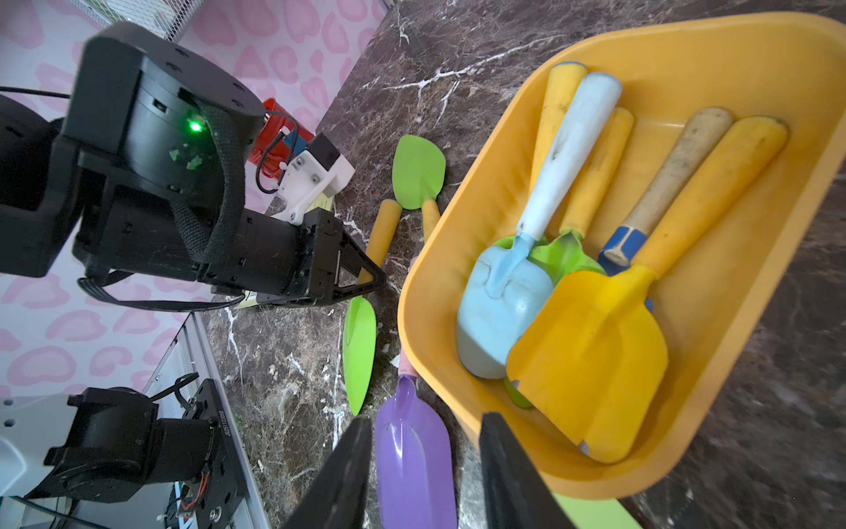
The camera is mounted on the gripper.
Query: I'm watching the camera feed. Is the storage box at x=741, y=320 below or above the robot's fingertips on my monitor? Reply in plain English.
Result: In the shot, the storage box at x=741, y=320 is above the robot's fingertips.
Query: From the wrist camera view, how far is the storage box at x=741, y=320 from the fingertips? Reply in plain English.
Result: approx 129mm
